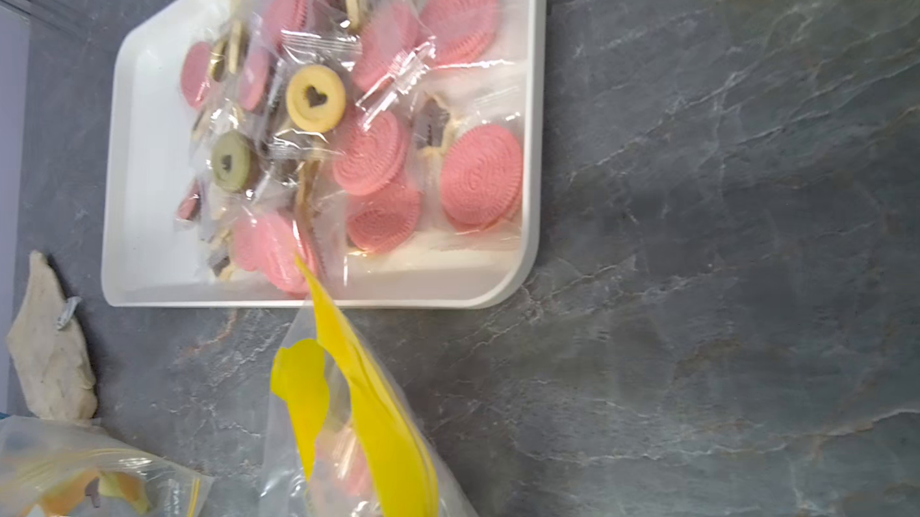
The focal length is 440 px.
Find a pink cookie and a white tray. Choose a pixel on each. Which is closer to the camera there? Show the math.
Pink cookie: at (479, 180), depth ≈ 20.0 cm
White tray: at (154, 269), depth ≈ 38.1 cm
Compare the depths: 20.0 < 38.1
Closer: pink cookie
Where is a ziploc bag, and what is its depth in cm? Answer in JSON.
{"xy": [86, 510], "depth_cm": 35.8}
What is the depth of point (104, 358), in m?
0.435
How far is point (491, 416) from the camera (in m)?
0.211
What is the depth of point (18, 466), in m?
0.310
